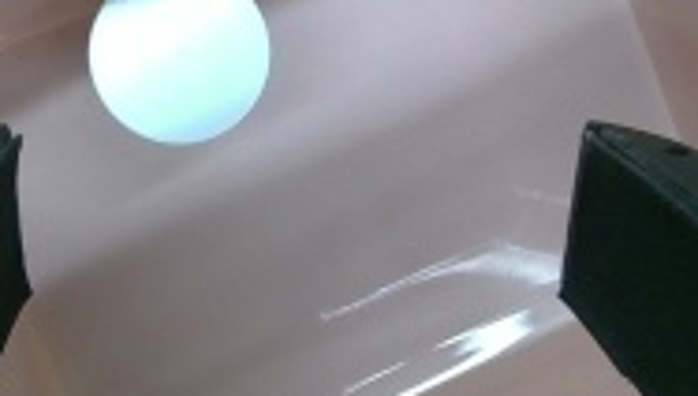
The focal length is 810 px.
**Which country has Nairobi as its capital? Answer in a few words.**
Kenya

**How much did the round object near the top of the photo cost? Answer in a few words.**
Can't tell from the photo.

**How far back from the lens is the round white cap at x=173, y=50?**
roughly 17.2 cm

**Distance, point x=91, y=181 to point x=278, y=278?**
roughly 6.2 cm

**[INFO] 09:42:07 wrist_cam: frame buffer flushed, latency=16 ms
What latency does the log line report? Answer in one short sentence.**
The log line reports a latency of 16 ms.

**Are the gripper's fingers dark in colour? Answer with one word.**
Yes

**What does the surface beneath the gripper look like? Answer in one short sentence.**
It looks like a smooth, greyish, shiny surface with bright glare on part of it.

